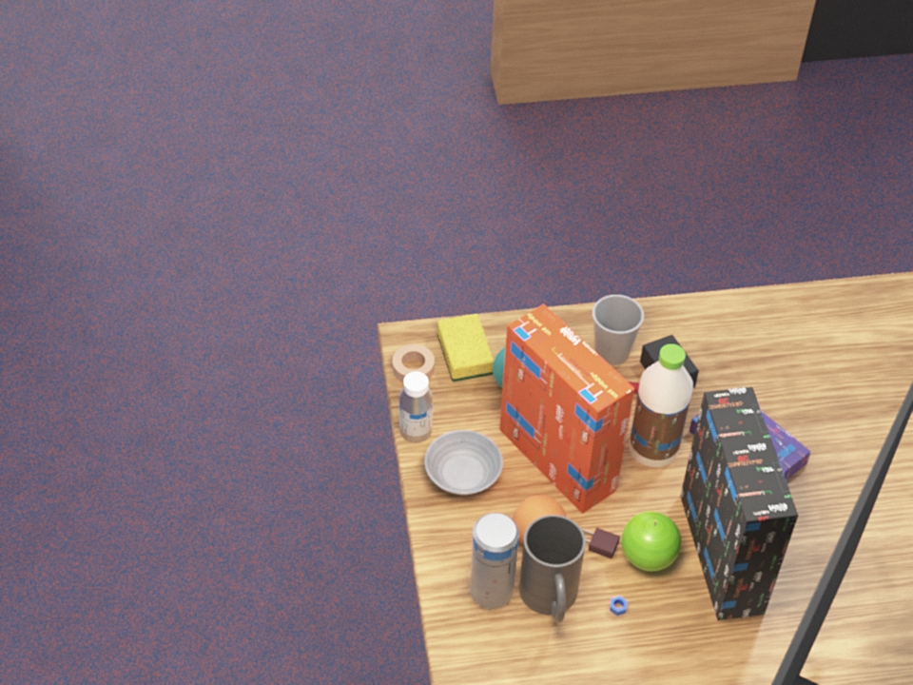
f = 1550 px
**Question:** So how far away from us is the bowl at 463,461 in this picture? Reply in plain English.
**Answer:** Approximately 1.98 meters.

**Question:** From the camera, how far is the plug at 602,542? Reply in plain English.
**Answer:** 1.90 meters from the camera.

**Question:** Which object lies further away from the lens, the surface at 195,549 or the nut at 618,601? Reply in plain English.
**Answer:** The surface at 195,549, by depth.

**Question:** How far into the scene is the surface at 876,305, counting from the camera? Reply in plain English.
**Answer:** 2.18 meters.

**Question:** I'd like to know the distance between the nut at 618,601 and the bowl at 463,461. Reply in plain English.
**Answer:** Best guess: 0.27 meters.

